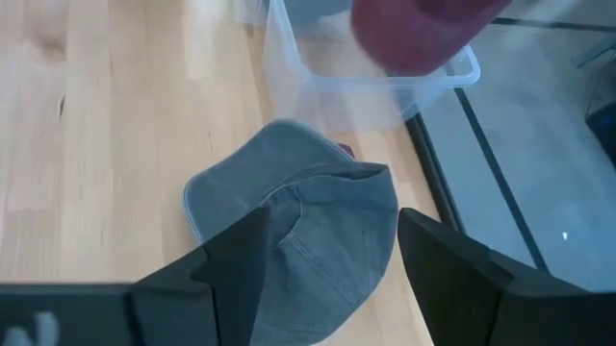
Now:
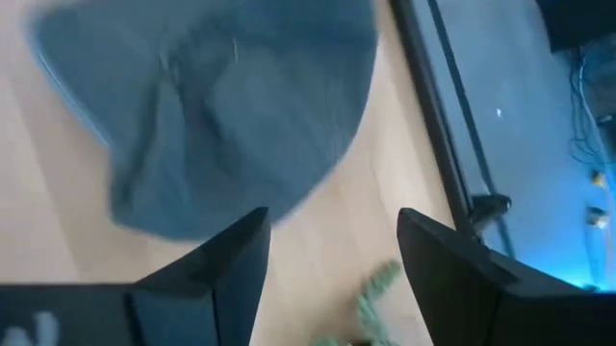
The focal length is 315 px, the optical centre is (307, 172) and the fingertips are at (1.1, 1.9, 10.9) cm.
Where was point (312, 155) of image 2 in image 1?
[351, 289]
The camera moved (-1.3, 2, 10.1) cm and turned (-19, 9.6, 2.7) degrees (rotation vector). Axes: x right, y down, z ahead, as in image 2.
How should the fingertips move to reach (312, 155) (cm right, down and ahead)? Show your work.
Same point in image 1: (351, 289)
Lens distortion: small
Corrected for the turn = (351, 289) rotated by (19, -9.6, -2.7) degrees = (299, 178)
Parallax in y = 178 - 155 = 23 px
Pixels from centre = 178 - 172 = 6 px
Depth = (focal length × move down - pixels from centre × move ahead) / parallax = (315 × 2 - 6 × 10.1) / 23 = (630 - 60.6) / 23 = 569.4 / 23 = 24.8 cm
Right of the camera = (x - centre x) × depth / focal length = (312 - 307) × 24.8 / 315 = 0.4 cm
Down from the camera = (y - centre y) × depth / focal length = (155 - 172) × 24.8 / 315 = -1.3 cm
Offset = (right, down, depth) - fingertips = (0.4, -1.3, 24.8) - (1.1, 1.9, 10.9) = (-0.7, -3.2, 13.9) cm
Between the fingers? no
